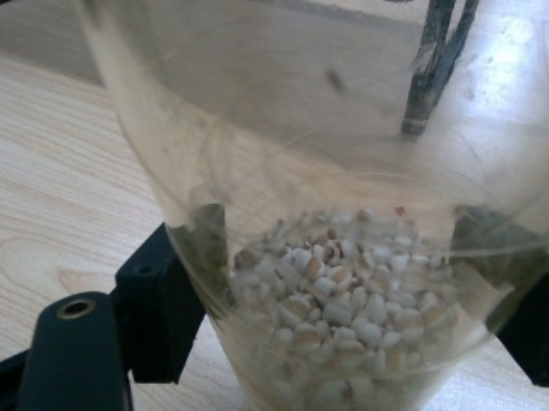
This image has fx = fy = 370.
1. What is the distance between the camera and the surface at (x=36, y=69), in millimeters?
321 mm.
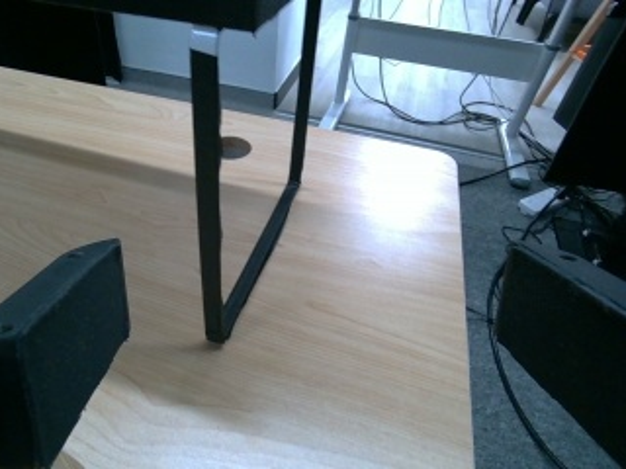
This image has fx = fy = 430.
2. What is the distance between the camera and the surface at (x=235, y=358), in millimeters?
281 mm.
